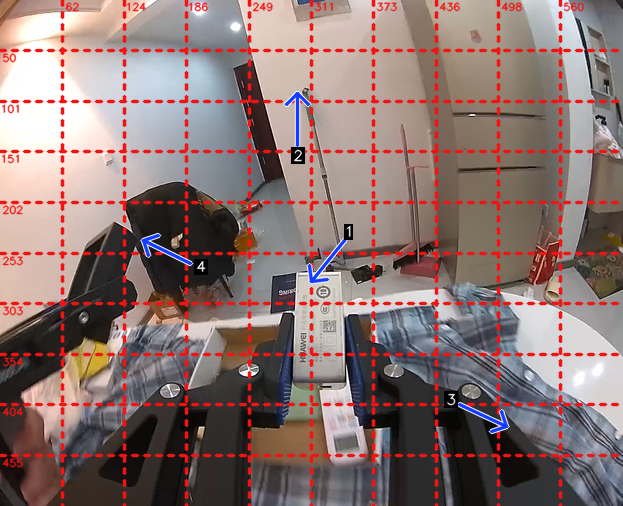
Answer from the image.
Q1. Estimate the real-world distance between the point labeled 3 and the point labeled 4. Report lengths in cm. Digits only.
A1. 163

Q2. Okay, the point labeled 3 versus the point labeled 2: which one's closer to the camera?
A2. point labeled 3

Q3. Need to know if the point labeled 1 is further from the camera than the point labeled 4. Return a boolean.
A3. false

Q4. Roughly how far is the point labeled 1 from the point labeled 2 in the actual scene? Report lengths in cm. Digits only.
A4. 155

